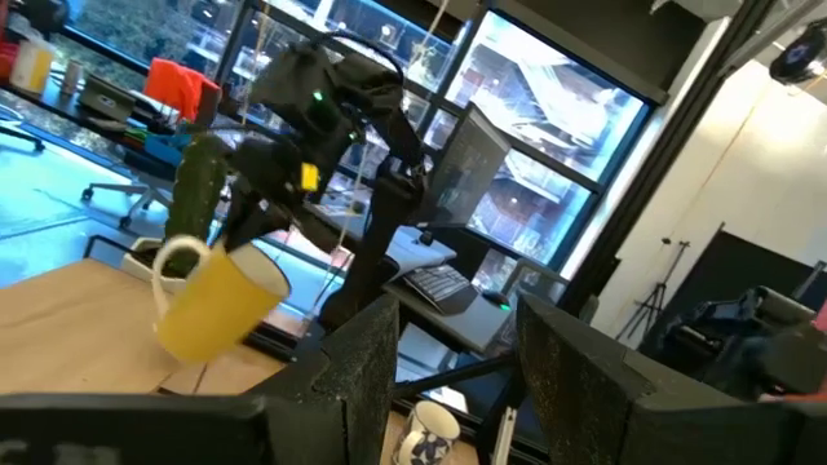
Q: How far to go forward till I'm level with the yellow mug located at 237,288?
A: Looks like 10.8 in.
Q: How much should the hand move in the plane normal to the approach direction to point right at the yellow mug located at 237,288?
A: Move the gripper 7.5 in left and 5.3 in down.
